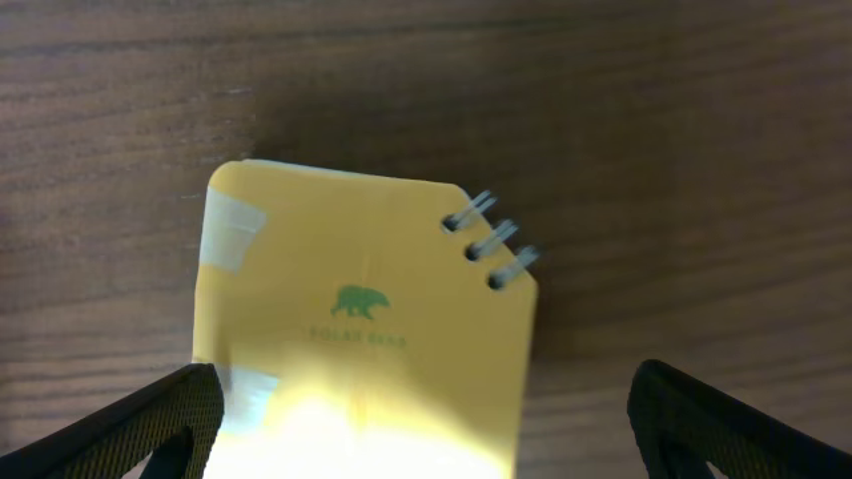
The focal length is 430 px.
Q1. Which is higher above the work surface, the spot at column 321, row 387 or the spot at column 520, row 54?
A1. the spot at column 321, row 387

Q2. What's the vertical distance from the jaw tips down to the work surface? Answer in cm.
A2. about 2.2 centimeters

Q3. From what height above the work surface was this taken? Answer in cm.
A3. about 11.6 centimeters

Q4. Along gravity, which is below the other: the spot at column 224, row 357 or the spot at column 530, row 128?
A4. the spot at column 530, row 128

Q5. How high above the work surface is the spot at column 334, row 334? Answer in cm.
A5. about 2.1 centimeters

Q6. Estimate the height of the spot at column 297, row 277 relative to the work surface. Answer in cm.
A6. about 2.0 centimeters

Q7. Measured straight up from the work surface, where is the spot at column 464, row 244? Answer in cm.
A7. about 1.7 centimeters

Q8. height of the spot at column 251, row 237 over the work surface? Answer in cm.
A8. about 1.9 centimeters

